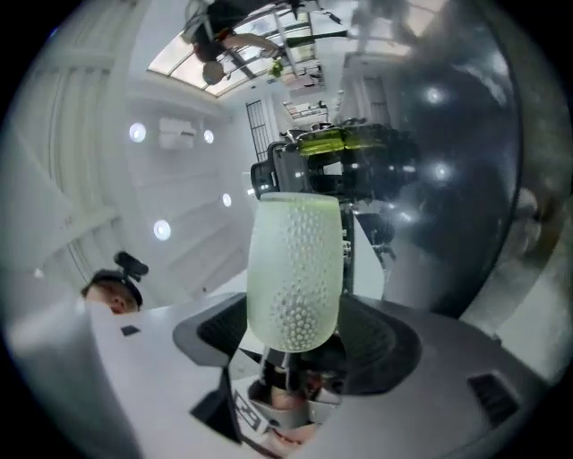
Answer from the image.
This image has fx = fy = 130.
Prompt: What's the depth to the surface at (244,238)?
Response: About 4.818 m.

